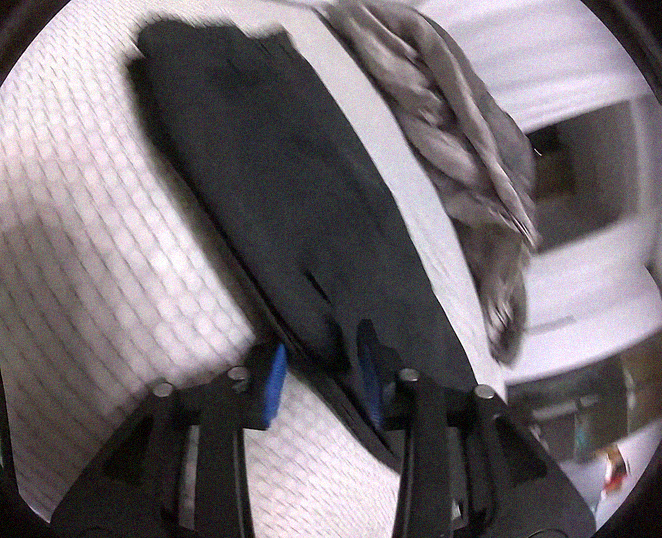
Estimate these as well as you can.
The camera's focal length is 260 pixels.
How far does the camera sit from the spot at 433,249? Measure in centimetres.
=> 50.7 centimetres.
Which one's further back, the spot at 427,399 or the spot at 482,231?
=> The spot at 482,231.
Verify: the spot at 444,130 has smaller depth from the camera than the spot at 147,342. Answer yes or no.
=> No.
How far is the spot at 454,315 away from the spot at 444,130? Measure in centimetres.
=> 44.3 centimetres.
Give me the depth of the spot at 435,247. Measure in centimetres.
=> 52.0 centimetres.
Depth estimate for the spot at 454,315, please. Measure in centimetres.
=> 52.1 centimetres.
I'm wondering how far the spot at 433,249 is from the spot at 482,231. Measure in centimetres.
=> 41.0 centimetres.
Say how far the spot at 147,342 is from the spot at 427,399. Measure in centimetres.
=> 11.4 centimetres.
